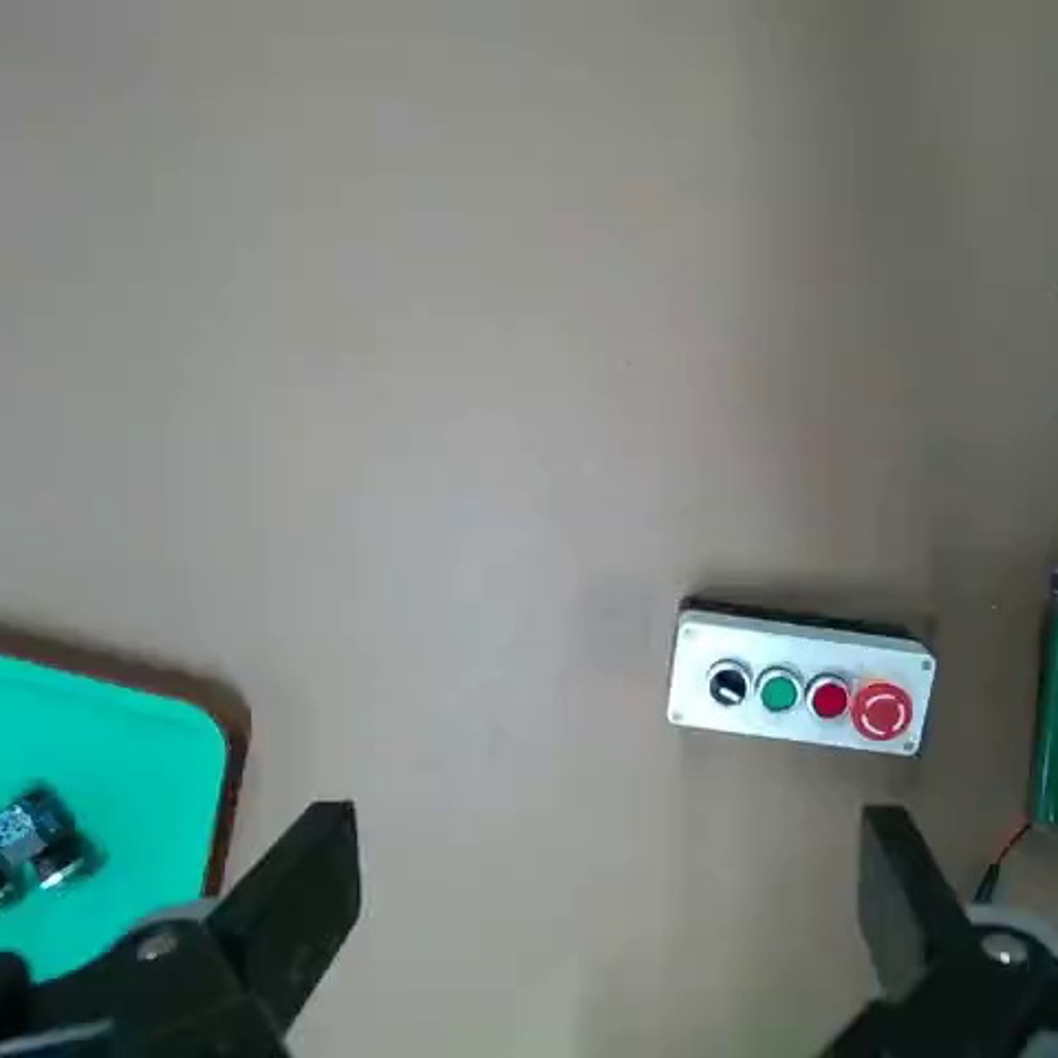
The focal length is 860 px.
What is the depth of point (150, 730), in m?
0.632
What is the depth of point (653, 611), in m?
0.623
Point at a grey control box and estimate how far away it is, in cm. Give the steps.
Pixel: (803, 679)
Opposite edges: (670, 653), (931, 694)
Size in the image = √((931 − 670)² + (694 − 653)²) = 264 px
True size ≈ 17.4 cm
Distance = focal length × true size ÷ size in the image = 860 × 17.4 ÷ 264 = 56.7 cm
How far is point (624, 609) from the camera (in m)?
0.623
